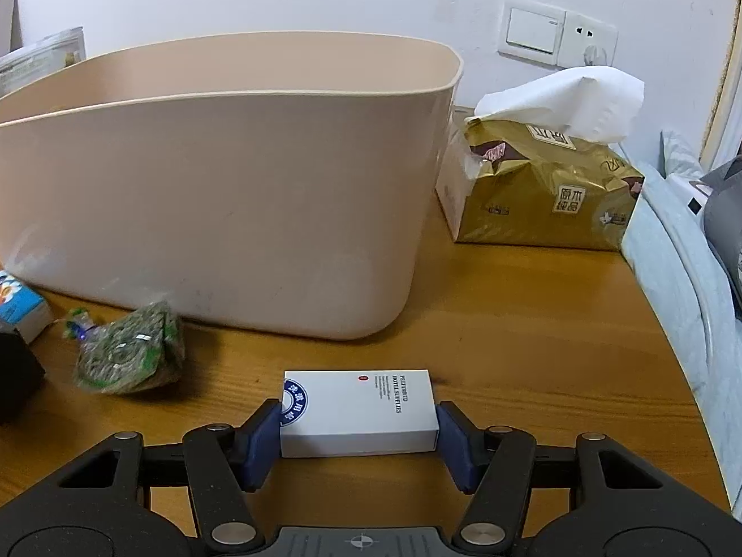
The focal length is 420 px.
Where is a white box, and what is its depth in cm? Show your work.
Location: (359, 410)
Edge pixels: (358, 371), (359, 456)
Apparent size = sqrt((359 - 358)^2 + (456 - 371)^2) = 85 px
Actual size ≈ 3.0 cm
Depth = focal length * actual size / apparent size = 420 * 3.0 / 85 = 14.8 cm
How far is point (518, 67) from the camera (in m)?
0.481
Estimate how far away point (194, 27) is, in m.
0.467
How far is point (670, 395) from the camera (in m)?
0.182
